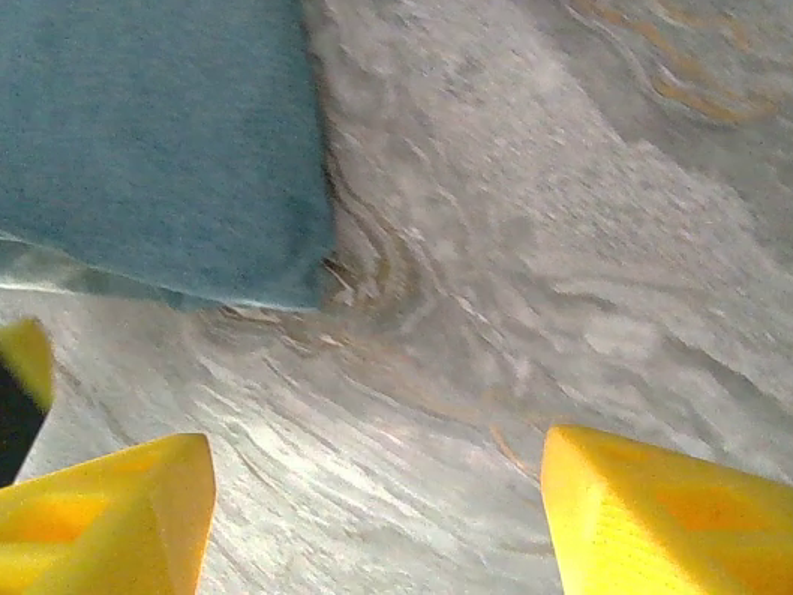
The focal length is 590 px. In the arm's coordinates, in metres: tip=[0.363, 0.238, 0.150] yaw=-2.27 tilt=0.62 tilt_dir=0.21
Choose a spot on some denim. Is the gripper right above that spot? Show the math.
Denim: at (107, 131)
Where the gripper would land: (556, 306)
Offset right in the picture ≈ -0.178 m
Offset up in the picture ≈ 0.071 m
Picture right, in the arm's axes = (cos(yaw), sin(yaw)) = (cos(-2.27), sin(-2.27)) = (-0.644, -0.765)
Picture up, in the arm's axes = (-sin(yaw), cos(yaw)) = (0.765, -0.644)
Move = offset right × picture right + offset up × picture up = -0.178 × (-0.644, -0.765) + 0.071 × (0.765, -0.644) = (0.169, 0.090) m
New position = tip + move = (0.363, 0.238) + (0.169, 0.090) = (0.532, 0.328) m
Length of the move = √(0.169² + 0.090²) = 0.191 m
Lined up (within 0.02 m)? 0.191 ≥ 0.02, so no
